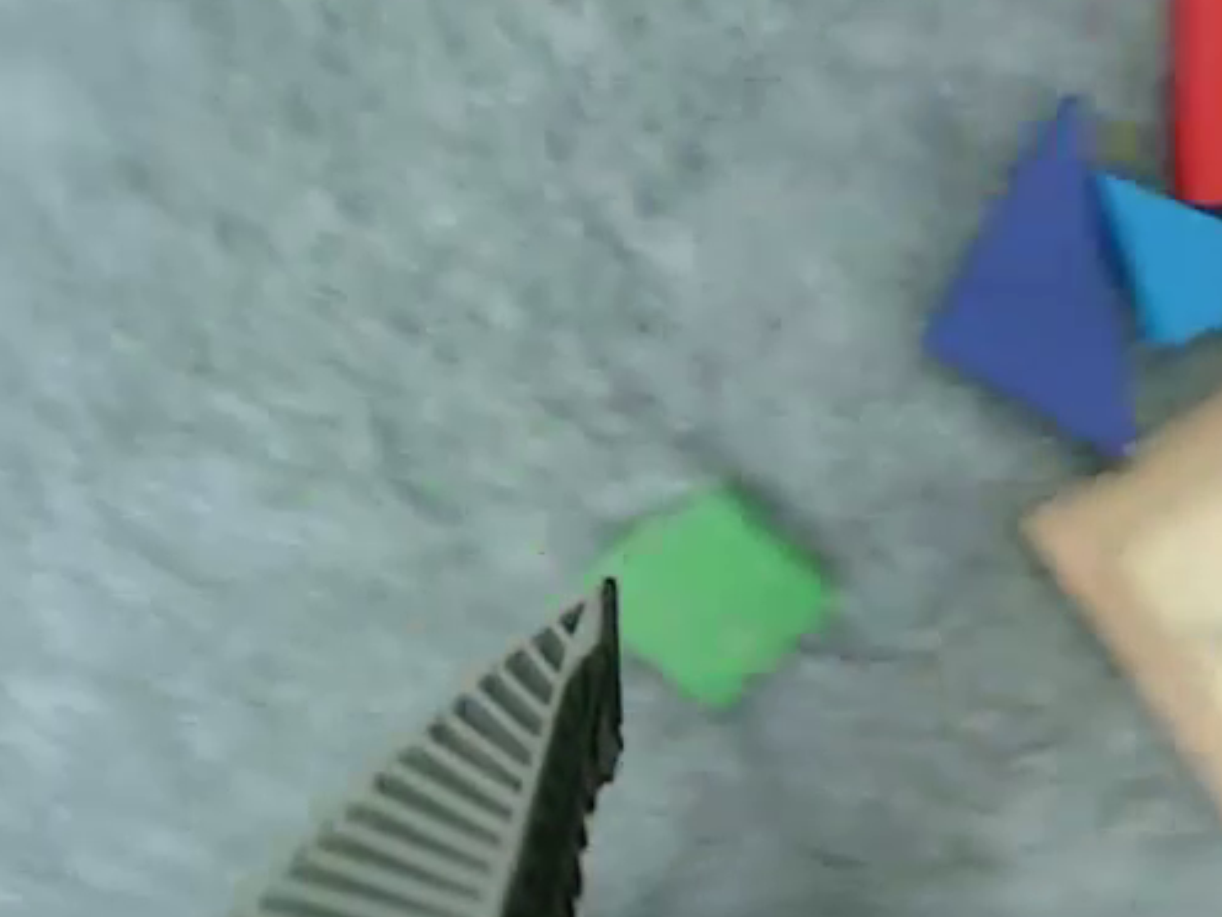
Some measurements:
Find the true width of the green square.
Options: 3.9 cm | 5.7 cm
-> 3.9 cm
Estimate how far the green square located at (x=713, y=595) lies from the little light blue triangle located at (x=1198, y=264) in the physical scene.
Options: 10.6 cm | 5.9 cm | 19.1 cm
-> 10.6 cm
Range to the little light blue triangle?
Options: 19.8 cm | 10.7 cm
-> 19.8 cm
